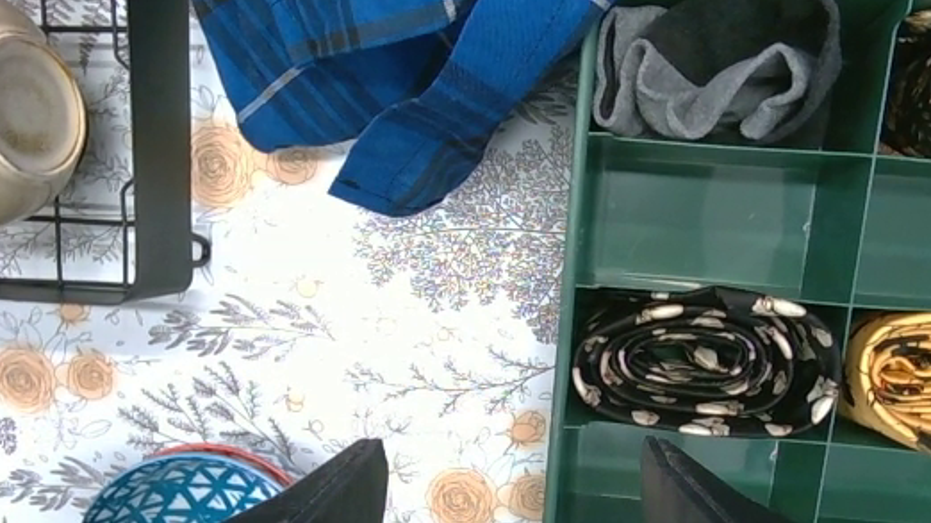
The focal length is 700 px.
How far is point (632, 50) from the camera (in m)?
0.27
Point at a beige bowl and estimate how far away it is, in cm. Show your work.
Pixel: (9, 97)
Edges: (16, 9), (16, 220)
Apparent size = 220 − 9 = 211 px
Actual size ≈ 8.7 cm
Distance from the camera = focal length × actual size ÷ apparent size = 700 × 8.7 ÷ 211 = 28.9 cm
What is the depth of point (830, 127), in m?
0.32
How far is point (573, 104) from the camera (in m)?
0.34
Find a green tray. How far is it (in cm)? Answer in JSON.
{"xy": [714, 213], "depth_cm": 34.3}
